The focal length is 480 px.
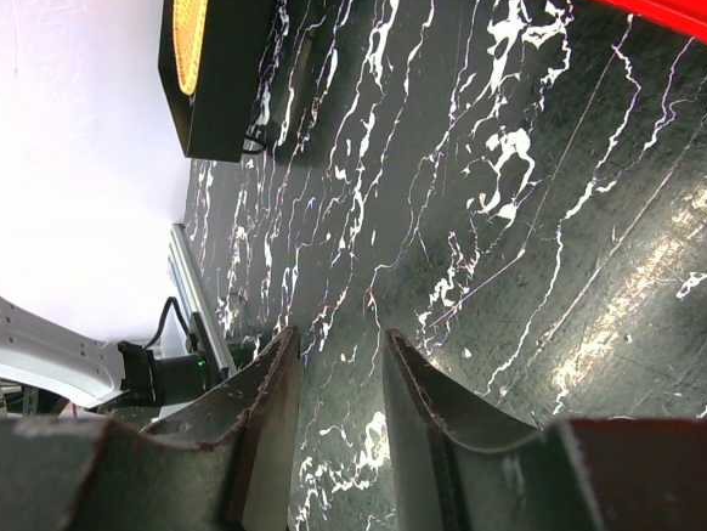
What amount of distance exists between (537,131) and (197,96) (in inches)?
11.89

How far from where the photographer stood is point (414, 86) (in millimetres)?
269

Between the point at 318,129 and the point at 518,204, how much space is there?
0.20 m

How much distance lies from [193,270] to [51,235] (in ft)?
0.80

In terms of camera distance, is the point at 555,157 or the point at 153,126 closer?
the point at 555,157

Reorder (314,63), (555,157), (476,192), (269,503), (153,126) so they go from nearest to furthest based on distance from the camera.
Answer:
(269,503)
(555,157)
(476,192)
(314,63)
(153,126)

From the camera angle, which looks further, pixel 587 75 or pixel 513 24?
pixel 513 24

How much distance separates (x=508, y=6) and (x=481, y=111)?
4.5cm

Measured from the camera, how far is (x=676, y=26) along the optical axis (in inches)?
5.14

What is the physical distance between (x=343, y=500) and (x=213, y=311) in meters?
0.36

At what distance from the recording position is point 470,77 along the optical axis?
233mm

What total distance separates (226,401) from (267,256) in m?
0.38

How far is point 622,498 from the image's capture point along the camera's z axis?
0.03 meters

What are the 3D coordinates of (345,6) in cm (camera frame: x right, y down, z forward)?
(-0.6, -17.8, 32.8)

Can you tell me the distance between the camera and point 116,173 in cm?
72.8

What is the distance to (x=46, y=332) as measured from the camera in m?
0.45

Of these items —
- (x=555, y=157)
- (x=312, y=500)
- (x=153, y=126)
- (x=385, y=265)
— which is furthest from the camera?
(x=153, y=126)

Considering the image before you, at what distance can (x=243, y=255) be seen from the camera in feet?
1.72

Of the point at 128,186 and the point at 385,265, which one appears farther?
the point at 128,186

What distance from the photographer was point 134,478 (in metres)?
0.04

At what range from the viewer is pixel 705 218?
0.497 feet

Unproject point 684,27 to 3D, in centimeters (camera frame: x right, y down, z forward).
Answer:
(8.9, -6.4, 12.8)

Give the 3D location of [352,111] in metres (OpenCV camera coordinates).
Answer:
(-0.001, -0.105, 0.325)
